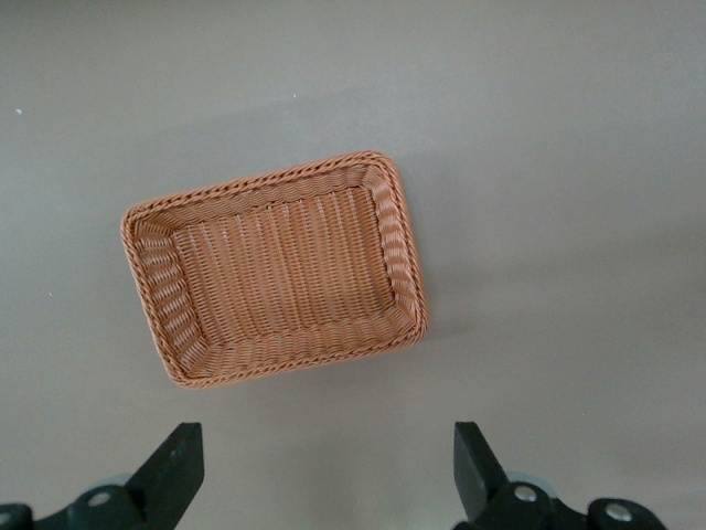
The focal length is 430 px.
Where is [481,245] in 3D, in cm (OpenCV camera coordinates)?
(16.8, -3.2, 57.4)

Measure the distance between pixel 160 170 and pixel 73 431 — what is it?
40.9 cm

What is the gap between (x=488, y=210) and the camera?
56.6 centimetres

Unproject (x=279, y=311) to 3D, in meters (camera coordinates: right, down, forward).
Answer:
(-0.106, 0.058, 0.592)

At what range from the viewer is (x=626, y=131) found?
1.791 ft

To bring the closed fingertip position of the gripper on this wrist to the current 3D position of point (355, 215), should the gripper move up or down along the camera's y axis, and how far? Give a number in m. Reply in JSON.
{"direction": "up", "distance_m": 0.133}

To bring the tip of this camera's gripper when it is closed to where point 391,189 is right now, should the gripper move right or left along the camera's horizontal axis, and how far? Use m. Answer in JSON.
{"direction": "right", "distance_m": 0.052}

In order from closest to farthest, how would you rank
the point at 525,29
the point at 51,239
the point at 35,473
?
the point at 525,29 < the point at 51,239 < the point at 35,473

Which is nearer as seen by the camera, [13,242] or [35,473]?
[13,242]

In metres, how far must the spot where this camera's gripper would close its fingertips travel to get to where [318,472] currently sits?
0.529

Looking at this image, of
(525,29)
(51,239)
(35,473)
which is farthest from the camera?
(35,473)

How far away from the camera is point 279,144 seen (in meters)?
0.554

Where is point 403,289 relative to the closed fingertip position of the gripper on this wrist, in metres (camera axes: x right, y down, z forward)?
(0.071, -0.036, 0.390)

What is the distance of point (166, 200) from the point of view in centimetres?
51.0

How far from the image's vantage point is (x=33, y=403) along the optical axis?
2.037 ft

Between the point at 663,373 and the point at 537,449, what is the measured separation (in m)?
0.207

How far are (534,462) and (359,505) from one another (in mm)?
269

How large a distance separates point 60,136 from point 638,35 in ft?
2.452

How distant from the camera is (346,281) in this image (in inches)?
22.90

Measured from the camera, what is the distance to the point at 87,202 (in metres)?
0.570

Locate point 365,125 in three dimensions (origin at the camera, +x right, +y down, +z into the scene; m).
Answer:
(0.012, -0.186, 0.549)

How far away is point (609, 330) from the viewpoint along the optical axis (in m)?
0.591

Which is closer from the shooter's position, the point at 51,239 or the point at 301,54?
the point at 301,54

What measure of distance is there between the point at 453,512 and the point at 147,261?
0.569 meters

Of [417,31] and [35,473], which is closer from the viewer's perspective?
[417,31]

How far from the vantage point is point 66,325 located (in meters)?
0.600

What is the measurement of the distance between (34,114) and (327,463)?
62.1 centimetres
